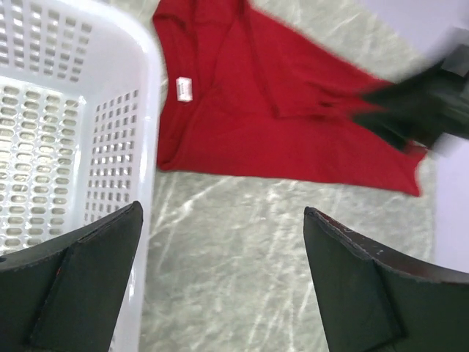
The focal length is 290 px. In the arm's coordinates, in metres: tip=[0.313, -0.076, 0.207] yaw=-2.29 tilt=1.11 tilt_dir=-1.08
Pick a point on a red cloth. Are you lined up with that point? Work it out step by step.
Red cloth: pixel (267, 114)
Spot straight below the gripper: (125, 209)
Gap right in the image ≈ 0.186 m
Gap up in the image ≈ 0.138 m
Image right, in the arm's axes = (cos(yaw), sin(yaw)) = (cos(-2.29), sin(-2.29)) = (-0.659, -0.752)
Image up, in the arm's axes = (-sin(yaw), cos(yaw)) = (0.752, -0.659)
Move = gap right * image right + gap up * image up = 0.186 * (-0.659, -0.752) + 0.138 * (0.752, -0.659) = (-0.019, -0.231) m
Target = tip + move = (0.313, -0.076) + (-0.019, -0.231) = (0.294, -0.307) m
Length of the move = sqrt((-0.019)^2 + (-0.231)^2) = 0.232 m
Lined up (within 0.02 m)? 0.232 >= 0.02, so no
